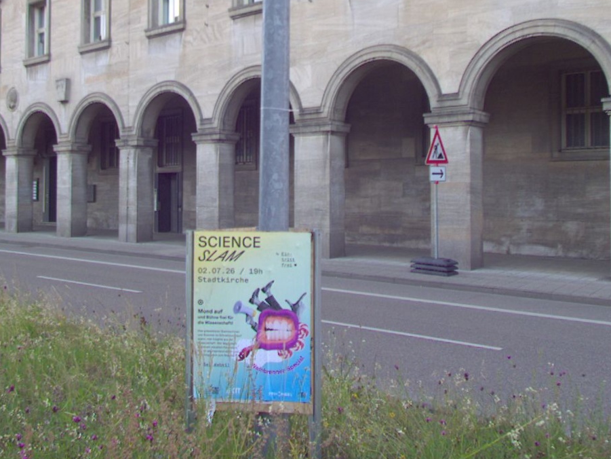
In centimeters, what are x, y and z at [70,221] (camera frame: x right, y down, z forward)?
(-839, -25, 2342)

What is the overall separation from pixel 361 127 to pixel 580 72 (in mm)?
6070

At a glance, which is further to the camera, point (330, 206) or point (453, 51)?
point (330, 206)

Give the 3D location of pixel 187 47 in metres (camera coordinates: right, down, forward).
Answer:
(-3.53, -5.26, 19.61)

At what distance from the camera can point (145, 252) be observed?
1922cm

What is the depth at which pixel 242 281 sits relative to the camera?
44.7 feet

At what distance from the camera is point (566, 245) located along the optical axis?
17.1m

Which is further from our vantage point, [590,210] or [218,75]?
[218,75]

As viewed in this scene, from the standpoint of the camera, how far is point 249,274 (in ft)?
49.1

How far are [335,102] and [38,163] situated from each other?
19.2 m

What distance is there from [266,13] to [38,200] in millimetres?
29769

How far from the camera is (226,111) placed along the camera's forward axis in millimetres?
19001

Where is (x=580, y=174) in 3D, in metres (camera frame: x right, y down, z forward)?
(6.49, -1.30, 16.81)

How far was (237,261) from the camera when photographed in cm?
1681

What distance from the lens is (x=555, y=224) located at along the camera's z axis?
676 inches

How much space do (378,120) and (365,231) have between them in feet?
10.5

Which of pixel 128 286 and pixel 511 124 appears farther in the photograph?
pixel 511 124

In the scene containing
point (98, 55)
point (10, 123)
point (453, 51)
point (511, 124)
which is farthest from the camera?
point (10, 123)

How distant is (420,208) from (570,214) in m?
3.90

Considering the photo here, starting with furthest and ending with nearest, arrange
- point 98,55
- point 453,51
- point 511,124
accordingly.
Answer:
point 98,55 > point 511,124 > point 453,51

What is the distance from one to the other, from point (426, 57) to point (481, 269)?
468 centimetres

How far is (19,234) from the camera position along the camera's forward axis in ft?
84.3

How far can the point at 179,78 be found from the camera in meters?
19.9
